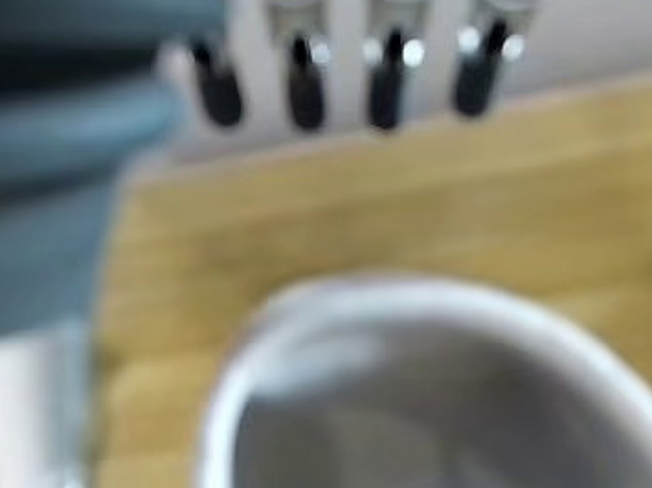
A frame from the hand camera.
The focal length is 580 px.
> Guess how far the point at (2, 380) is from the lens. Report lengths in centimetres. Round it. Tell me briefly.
From where the picture was taken, the point at (2, 380) is about 7 centimetres away.
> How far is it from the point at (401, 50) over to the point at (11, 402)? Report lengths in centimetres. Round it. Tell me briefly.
The real-world distance between the point at (401, 50) and the point at (11, 402) is approximately 10 centimetres.
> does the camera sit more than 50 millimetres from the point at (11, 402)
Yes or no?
yes
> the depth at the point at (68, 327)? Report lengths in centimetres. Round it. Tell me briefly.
The point at (68, 327) has a depth from the camera of 7 centimetres.
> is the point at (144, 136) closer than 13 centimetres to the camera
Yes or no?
yes
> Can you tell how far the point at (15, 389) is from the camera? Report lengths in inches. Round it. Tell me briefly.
Along the camera's viewing axis, the point at (15, 389) is 3 inches out.
